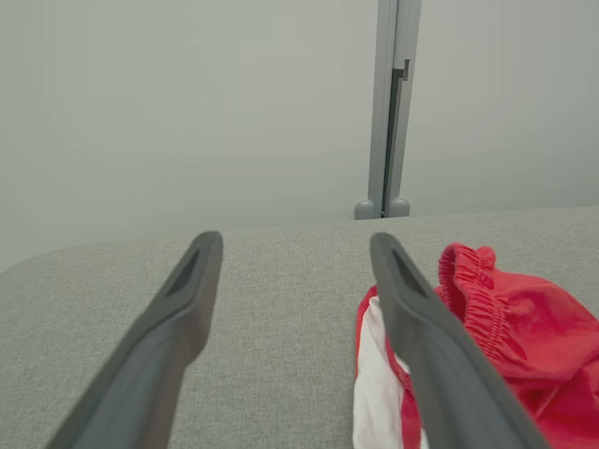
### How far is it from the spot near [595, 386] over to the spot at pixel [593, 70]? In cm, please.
69.4

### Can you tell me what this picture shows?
Two dark gripper fingers reach over a grey speckled surface with a crumpled red and white piece of fabric on the right, in front of pale panels.

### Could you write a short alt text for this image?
A gripper above a grey surface beside a rumpled red and white cloth item.

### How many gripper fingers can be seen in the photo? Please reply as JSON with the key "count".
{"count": 2}

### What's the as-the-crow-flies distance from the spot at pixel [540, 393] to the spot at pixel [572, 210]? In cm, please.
35.1

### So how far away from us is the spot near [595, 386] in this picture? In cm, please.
18.6

